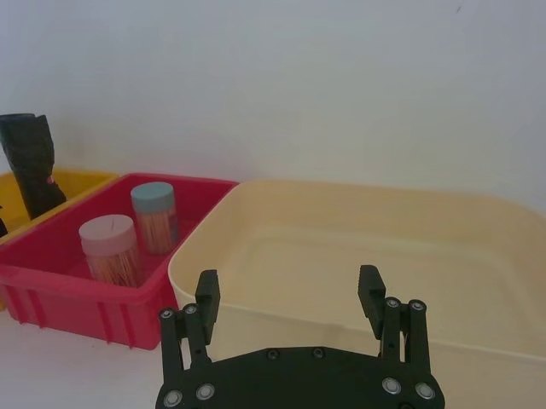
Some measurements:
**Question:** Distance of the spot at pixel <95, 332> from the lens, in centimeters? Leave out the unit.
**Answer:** 30.6

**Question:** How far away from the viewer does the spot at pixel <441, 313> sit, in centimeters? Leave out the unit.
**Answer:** 33.9

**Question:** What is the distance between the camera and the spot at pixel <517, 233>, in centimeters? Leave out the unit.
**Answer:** 39.1

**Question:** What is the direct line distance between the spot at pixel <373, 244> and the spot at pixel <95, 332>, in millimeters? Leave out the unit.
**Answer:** 334

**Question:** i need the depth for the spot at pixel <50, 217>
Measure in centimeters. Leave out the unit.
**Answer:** 37.7

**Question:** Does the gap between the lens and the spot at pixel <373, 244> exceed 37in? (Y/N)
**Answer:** N.

